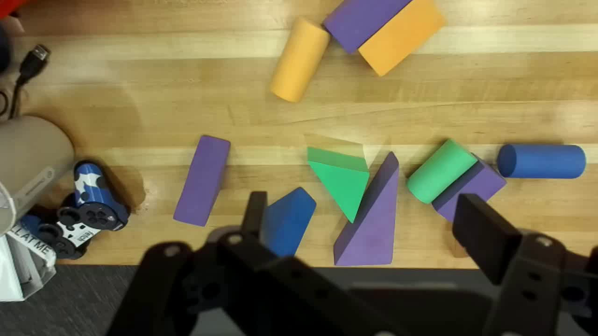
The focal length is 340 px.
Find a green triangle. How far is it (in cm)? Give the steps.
Position in the image: (343, 179)
Edges: (325, 188), (364, 159)
Apparent span = √((364 - 325)² + (188 - 159)²) = 49 px
Physical span ≈ 6.1 cm
Depth = focal length · physical span / apparent span = 340 · 6.1 / 49 = 42.3 cm
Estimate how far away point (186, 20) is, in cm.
35.2
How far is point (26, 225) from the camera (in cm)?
44.0
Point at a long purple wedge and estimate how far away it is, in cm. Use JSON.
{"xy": [371, 224], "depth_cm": 41.9}
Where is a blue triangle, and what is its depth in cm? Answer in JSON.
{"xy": [290, 219], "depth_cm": 41.2}
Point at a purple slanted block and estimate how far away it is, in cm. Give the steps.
Position in the image: (202, 181)
Edges: (189, 224), (218, 138)
Apparent span = √((218 - 189)² + (224 - 138)²) = 91 px
Physical span ≈ 10.5 cm
Depth = focal length · physical span / apparent span = 340 · 10.5 / 91 = 39.2 cm
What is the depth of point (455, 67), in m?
0.366
